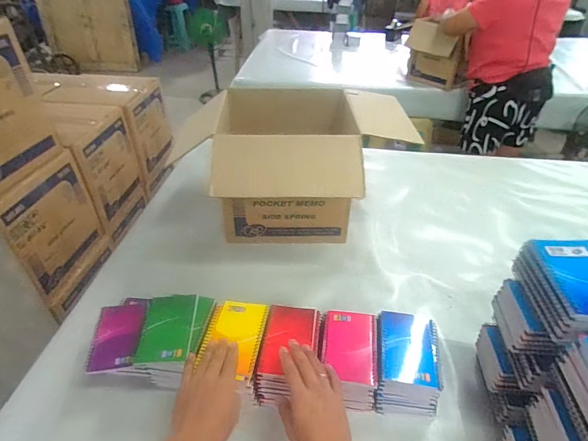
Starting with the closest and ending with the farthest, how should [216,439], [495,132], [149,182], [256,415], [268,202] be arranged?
[216,439], [256,415], [268,202], [149,182], [495,132]

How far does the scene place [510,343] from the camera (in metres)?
0.512

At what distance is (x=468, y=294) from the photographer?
2.616 ft

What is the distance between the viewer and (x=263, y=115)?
104.1 cm

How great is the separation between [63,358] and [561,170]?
5.199 ft

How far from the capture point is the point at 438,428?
593 mm

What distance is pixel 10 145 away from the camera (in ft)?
2.637

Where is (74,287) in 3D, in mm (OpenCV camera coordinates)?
(-604, 184, 1017)

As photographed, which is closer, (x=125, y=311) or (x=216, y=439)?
(x=216, y=439)

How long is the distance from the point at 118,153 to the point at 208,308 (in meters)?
0.795

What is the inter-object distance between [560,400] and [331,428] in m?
0.279

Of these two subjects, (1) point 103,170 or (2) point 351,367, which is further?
(1) point 103,170

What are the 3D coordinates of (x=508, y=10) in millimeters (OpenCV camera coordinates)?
(916, -897, 1581)

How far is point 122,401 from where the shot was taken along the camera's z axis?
0.609m

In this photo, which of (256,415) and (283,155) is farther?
(283,155)

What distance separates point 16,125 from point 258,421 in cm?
80.0

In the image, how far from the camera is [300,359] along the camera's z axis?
52.1 centimetres

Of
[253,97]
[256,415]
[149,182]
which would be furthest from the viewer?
[149,182]

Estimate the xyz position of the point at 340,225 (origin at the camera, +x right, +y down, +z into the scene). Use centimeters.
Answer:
(11.6, 1.2, 91.5)

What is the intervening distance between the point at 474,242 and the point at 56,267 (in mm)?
1109

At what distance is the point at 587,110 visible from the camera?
6.371ft

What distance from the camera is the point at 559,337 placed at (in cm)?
44.4

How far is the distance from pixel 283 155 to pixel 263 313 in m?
0.301
